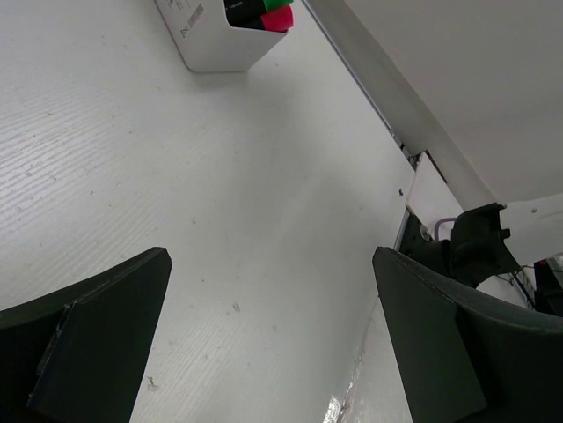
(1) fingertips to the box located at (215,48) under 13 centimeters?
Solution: Nope
